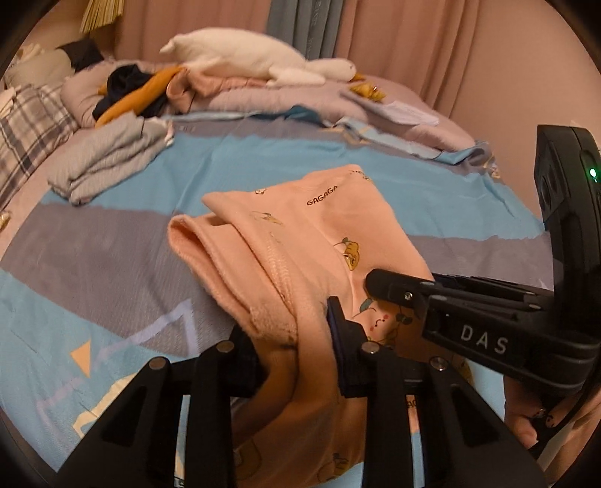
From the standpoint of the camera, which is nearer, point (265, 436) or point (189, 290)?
point (265, 436)

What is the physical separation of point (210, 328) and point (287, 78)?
704 mm

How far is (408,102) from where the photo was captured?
79.7 centimetres

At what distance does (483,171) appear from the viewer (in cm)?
51.8

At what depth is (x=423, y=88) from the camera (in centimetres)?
108.8

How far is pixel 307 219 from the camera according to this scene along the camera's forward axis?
0.182 m

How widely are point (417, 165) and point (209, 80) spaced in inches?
22.14

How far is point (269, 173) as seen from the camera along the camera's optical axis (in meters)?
0.335

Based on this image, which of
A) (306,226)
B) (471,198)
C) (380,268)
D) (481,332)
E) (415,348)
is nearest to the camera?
(481,332)

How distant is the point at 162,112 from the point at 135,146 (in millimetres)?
289

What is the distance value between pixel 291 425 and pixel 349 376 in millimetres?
36

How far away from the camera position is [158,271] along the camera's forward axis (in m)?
0.196

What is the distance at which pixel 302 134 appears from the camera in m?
0.436

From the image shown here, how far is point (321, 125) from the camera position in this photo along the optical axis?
0.500m

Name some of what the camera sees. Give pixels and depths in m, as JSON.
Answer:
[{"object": "white plush goose", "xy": [244, 56], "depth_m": 0.519}, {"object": "pink garment", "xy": [311, 225], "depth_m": 0.179}]

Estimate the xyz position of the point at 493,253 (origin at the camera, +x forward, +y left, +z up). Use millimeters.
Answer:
(286, -322, -14)

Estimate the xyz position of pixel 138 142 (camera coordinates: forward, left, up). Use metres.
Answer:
(0.306, 0.293, 0.186)

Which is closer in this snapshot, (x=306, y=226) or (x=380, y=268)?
(x=380, y=268)
